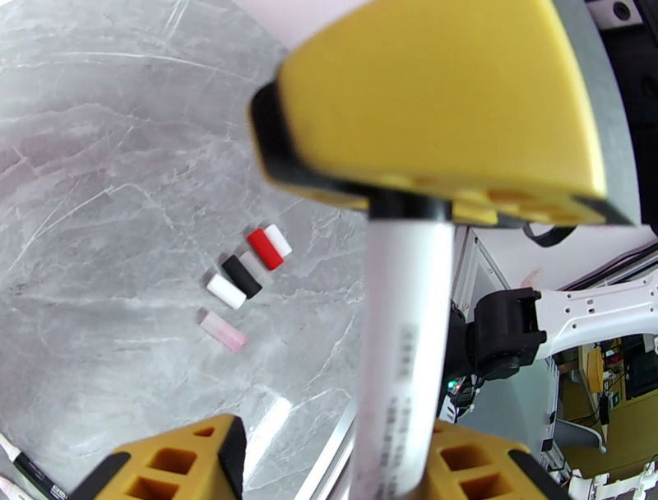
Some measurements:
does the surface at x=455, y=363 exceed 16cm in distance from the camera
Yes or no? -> yes
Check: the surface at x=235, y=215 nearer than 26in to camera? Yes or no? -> yes
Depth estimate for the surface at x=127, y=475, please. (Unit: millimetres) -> 53mm
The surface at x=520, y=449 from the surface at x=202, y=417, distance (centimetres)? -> 22.9cm
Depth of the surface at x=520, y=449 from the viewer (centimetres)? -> 6.0cm
